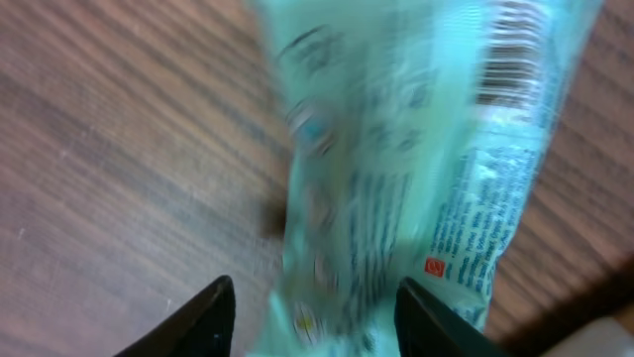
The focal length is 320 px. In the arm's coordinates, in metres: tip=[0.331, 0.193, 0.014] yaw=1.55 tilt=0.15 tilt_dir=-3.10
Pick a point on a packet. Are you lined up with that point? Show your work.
Packet: pixel (423, 82)
Where the gripper would land: (313, 288)
Offset right in the picture ≈ 0.030 m
Offset up in the picture ≈ 0.061 m
Picture right, in the arm's axes = (cos(yaw), sin(yaw)) = (cos(1.55), sin(1.55)) = (0.021, 1.000)
Picture up, in the arm's axes = (-sin(yaw), cos(yaw)) = (-1.000, 0.021)
Move = offset right × picture right + offset up × picture up = 0.030 × (0.021, 1.000) + 0.061 × (-1.000, 0.021) = (-0.060, 0.031) m
Goal = tip + move = (0.331, 0.193) + (-0.060, 0.031) = (0.271, 0.224) m
Distance to move = √((-0.060)² + 0.031²) = 0.068 m
Lined up (within 0.02 m)? 0.068 ≥ 0.02, so no
